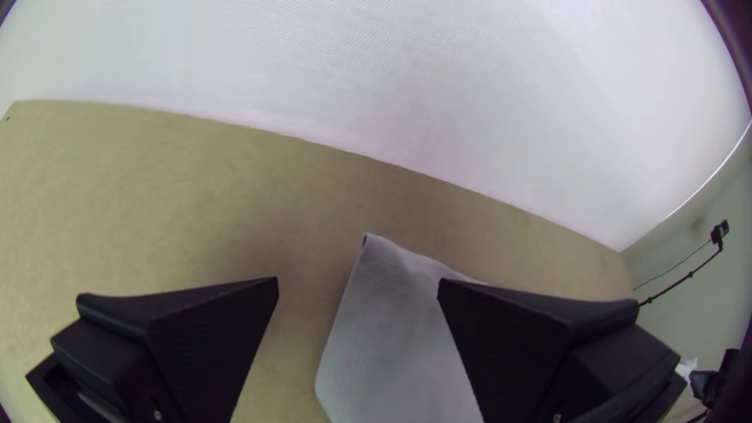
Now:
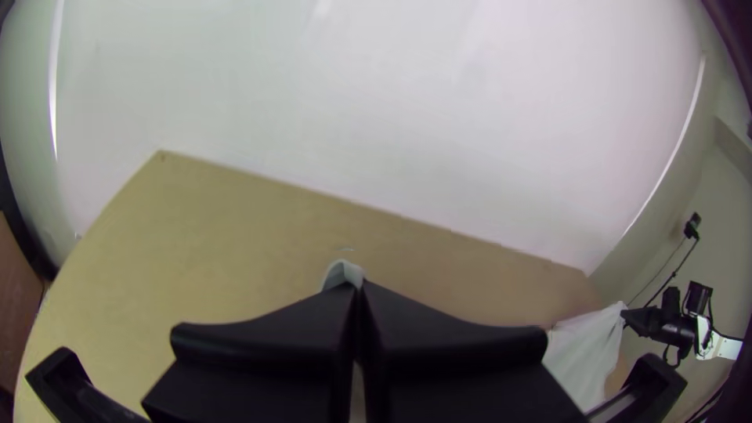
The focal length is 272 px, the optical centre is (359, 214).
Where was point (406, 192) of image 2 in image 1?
[436, 120]
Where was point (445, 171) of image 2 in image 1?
[528, 89]
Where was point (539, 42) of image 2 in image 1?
out of view
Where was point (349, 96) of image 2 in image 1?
out of view
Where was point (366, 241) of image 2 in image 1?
[327, 269]
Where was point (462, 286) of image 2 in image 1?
hidden
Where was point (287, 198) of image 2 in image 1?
[139, 154]
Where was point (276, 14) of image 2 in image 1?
out of view
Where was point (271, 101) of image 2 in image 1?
out of view
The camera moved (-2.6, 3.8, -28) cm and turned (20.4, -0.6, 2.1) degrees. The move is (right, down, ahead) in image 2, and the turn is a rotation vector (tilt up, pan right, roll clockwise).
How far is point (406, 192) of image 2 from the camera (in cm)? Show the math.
In image 1: (436, 120)
Lens distortion: too large to triangulate
Estimated depth: about 48.3 cm
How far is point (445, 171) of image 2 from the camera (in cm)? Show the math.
In image 1: (528, 89)
Lens distortion: too large to triangulate
Estimated depth: about 46.4 cm
